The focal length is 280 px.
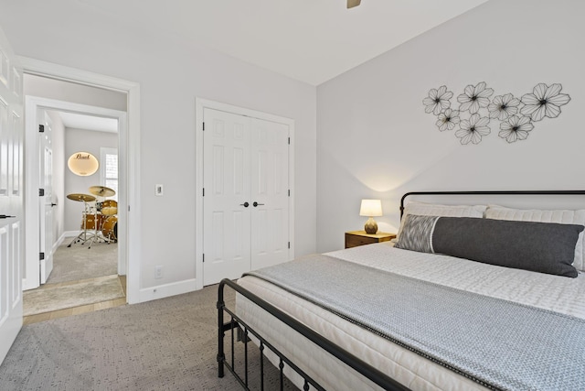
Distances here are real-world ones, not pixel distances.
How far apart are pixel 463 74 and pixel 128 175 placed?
3362 mm

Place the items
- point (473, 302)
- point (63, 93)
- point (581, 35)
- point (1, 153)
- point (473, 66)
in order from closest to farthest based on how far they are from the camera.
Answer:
point (473, 302) → point (1, 153) → point (581, 35) → point (473, 66) → point (63, 93)

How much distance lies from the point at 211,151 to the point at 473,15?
2.91 m

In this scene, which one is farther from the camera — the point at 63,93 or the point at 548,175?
the point at 63,93

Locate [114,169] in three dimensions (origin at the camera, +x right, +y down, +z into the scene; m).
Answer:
(-4.52, -0.65, 7.25)

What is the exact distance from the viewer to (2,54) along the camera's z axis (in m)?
1.80

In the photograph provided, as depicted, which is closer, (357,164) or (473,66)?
(473,66)

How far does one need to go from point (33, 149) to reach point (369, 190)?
12.6 ft

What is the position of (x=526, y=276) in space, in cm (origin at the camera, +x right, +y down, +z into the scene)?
(134, 46, 162)

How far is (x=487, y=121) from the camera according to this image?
8.34 feet

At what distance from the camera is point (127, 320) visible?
2.41 metres

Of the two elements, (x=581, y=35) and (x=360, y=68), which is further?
(x=360, y=68)

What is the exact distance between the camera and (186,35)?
9.91 feet

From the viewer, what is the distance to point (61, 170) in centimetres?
612

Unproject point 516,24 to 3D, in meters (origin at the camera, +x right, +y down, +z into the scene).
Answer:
(1.87, -1.42, 2.37)

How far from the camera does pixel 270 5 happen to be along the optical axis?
254 centimetres

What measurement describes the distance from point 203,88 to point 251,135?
2.58ft

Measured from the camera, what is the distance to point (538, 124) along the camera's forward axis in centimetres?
226

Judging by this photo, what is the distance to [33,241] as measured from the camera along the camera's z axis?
313cm

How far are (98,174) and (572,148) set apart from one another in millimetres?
8453

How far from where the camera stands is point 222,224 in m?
3.39

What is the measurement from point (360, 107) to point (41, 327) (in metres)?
3.90

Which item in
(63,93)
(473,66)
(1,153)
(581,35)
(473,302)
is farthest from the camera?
(63,93)
